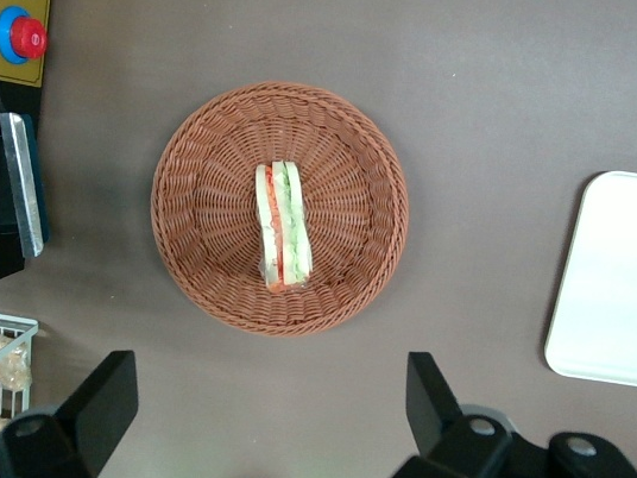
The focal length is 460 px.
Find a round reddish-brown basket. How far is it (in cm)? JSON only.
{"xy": [200, 157], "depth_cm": 55.4}
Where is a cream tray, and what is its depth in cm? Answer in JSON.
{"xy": [628, 288], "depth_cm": 56.5}
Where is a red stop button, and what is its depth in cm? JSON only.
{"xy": [19, 36], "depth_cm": 47.2}
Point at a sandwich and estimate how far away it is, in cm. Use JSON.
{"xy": [283, 226], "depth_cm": 49.1}
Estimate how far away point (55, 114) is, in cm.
57.2
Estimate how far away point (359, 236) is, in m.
0.57
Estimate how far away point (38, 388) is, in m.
0.65
